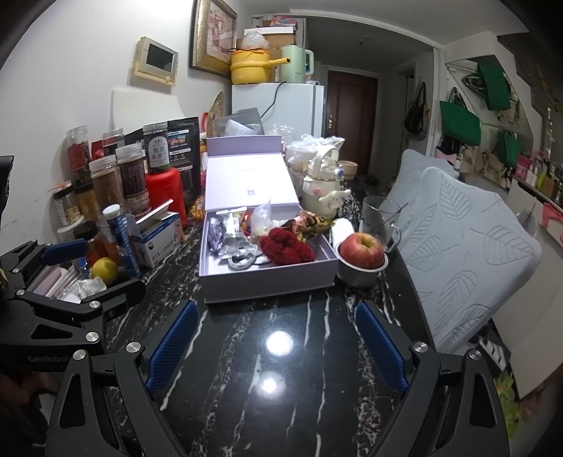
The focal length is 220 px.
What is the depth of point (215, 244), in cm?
41.2
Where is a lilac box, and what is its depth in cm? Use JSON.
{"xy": [267, 281], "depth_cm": 32.5}
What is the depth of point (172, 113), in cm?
63.6
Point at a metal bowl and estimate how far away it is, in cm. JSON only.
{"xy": [359, 277], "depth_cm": 33.2}
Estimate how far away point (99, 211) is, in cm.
31.9
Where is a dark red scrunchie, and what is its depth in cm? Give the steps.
Position in the image: (287, 248)
Edge pixels: (273, 263), (297, 238)
Size in pixels = sqrt((297 - 273)**2 + (263 - 238)**2) = 35 px
True size ~ 6.0 cm
Depth = focal length * true size / size in pixels = 220 * 6.0 / 35 = 37.7 cm
